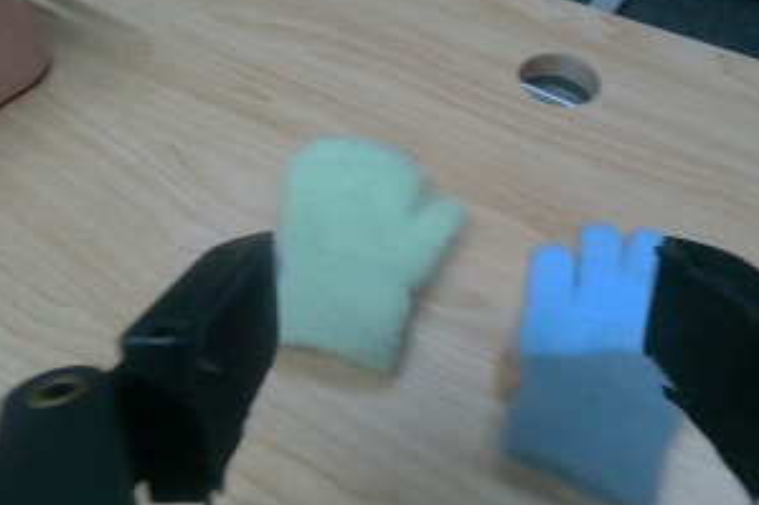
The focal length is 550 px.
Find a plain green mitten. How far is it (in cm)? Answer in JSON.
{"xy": [366, 234], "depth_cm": 24.4}
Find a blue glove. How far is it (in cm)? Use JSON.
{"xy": [590, 417], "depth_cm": 20.2}
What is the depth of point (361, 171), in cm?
25.8
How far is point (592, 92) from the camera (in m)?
0.330
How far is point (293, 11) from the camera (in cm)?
37.2
